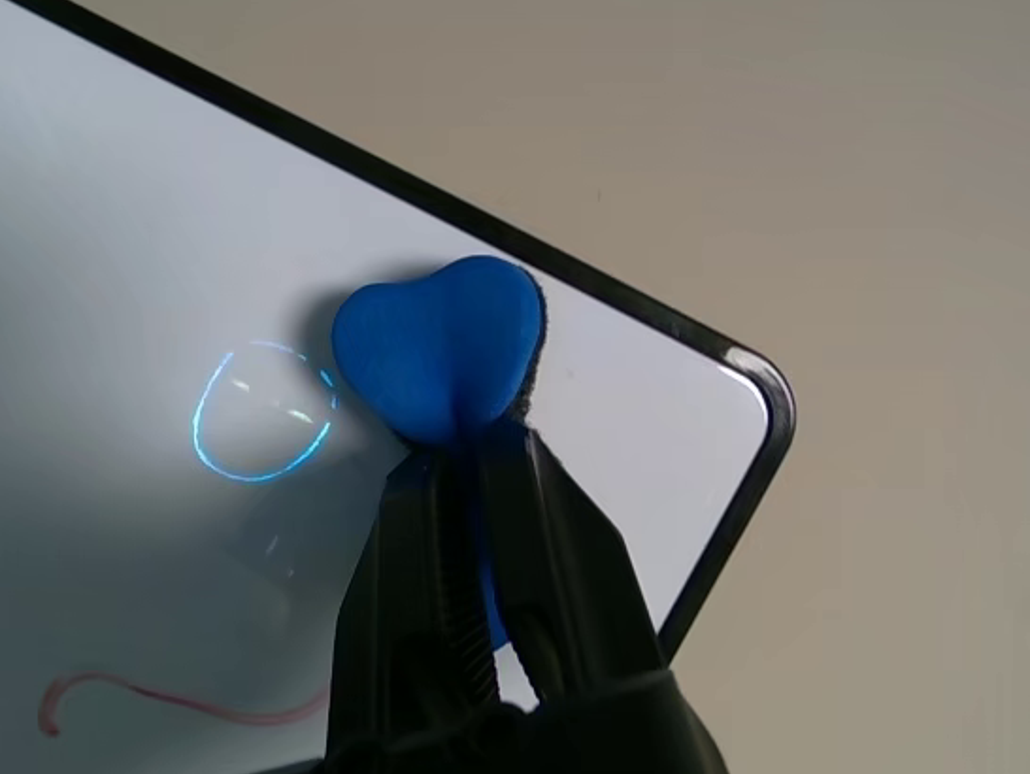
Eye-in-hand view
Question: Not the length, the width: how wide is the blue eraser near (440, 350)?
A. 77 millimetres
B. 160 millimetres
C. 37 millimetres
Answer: C

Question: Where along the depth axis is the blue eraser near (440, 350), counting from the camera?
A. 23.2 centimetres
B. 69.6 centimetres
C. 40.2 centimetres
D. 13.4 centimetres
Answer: D

